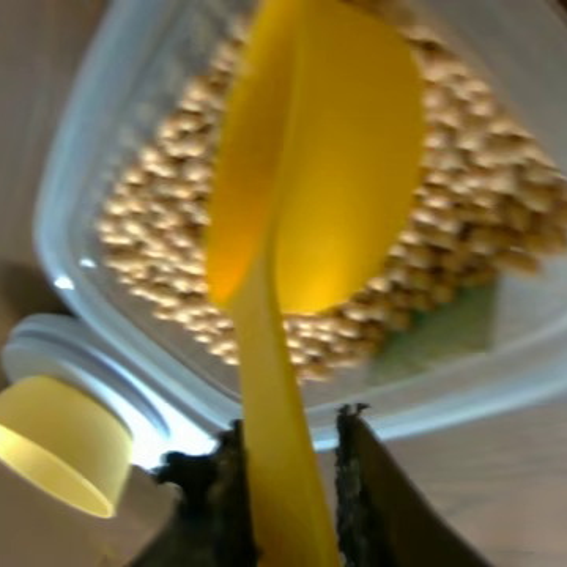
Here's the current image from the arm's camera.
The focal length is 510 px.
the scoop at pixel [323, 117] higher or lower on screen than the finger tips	Higher.
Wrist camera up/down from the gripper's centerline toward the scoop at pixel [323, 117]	Up.
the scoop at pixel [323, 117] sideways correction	0.4 inches right.
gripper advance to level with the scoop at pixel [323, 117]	1.4 inches.
